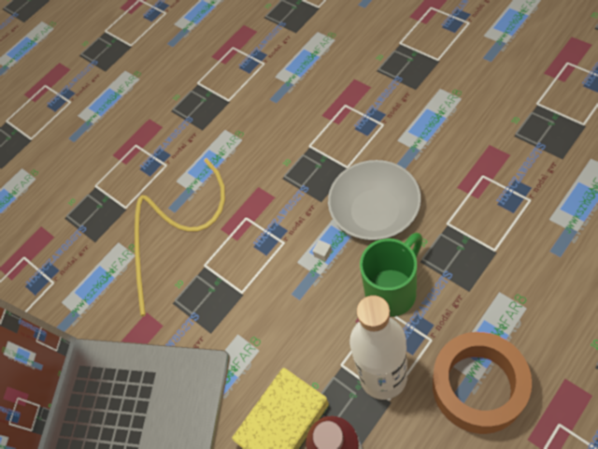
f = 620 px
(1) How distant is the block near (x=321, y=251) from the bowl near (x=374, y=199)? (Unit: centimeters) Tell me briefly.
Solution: About 11.5 cm apart.
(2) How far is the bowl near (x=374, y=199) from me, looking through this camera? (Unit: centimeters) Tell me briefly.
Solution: About 90.8 cm.
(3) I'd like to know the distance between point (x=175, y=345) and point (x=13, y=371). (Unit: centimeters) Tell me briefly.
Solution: ~20.2 cm
